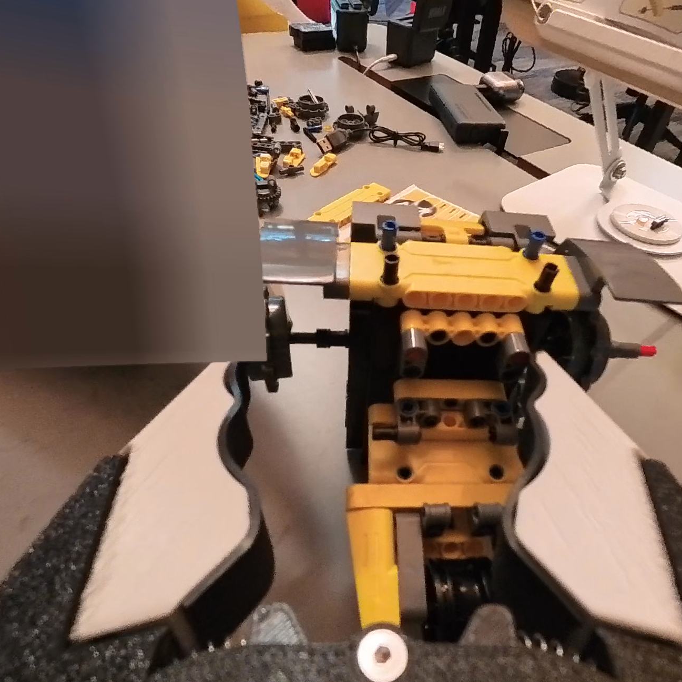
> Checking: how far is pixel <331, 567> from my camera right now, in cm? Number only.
18.3
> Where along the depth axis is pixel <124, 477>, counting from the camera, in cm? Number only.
8.5
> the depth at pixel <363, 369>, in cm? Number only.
15.6
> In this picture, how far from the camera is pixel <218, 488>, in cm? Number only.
8.1
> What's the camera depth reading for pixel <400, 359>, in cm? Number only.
13.1
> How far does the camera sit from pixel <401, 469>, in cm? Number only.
13.8
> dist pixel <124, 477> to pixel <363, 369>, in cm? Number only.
8.8
